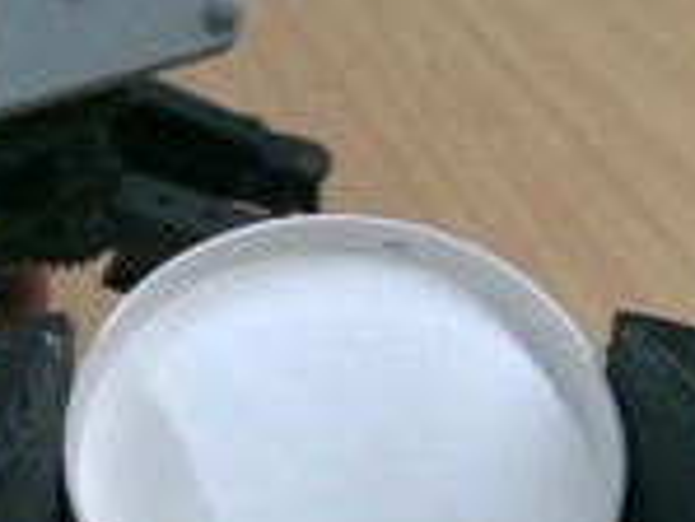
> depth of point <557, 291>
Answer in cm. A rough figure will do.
Looks like 44 centimetres.
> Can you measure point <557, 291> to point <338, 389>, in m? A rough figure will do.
Best guess: 0.36 metres.
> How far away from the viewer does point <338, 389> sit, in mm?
That's 92 millimetres.
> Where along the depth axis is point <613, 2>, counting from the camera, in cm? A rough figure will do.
60 centimetres.
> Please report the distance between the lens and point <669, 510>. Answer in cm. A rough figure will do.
Approximately 9 centimetres.
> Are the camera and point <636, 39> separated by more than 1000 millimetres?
no
